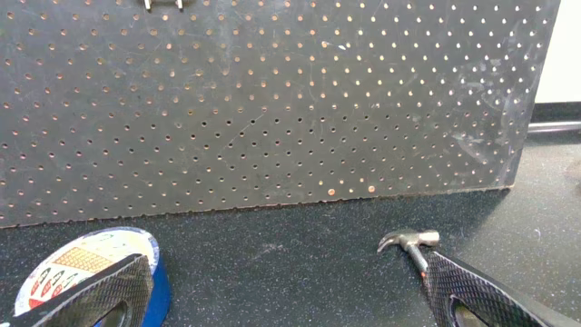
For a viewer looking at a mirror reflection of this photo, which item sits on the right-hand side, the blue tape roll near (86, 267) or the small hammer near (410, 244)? the blue tape roll
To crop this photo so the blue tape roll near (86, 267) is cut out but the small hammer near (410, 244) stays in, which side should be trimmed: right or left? left
